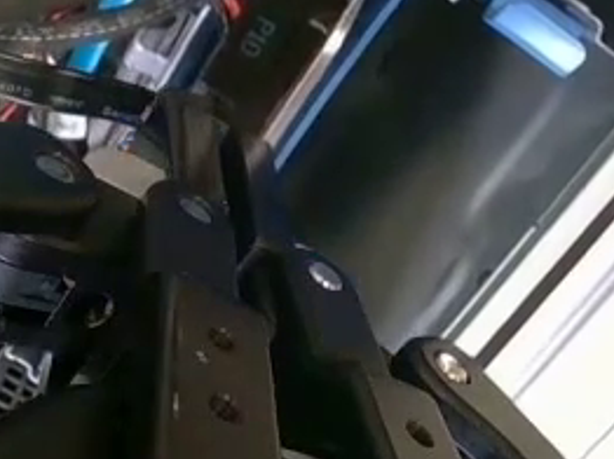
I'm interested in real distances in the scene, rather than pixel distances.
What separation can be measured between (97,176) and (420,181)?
0.122 m

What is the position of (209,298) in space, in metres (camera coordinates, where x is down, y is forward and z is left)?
(0.007, 0.101, 0.011)

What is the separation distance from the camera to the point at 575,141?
172 millimetres

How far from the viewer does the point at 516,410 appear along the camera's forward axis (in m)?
0.121

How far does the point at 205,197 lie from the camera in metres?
0.126

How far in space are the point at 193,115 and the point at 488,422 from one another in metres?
0.066

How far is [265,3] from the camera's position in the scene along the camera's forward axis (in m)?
0.155

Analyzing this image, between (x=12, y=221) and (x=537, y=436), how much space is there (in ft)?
0.222

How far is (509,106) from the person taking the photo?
20.6 centimetres

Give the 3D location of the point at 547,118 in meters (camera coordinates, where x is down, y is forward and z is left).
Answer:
(-0.022, 0.187, -0.046)

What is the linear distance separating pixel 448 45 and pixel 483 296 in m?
0.108

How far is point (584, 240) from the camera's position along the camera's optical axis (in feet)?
0.543

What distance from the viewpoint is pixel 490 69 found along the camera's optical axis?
0.226 meters

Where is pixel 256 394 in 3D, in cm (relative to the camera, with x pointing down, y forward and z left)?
(1.6, 9.0, 0.5)

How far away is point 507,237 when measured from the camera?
177mm

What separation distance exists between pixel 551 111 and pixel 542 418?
0.215m

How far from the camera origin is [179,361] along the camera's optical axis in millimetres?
88
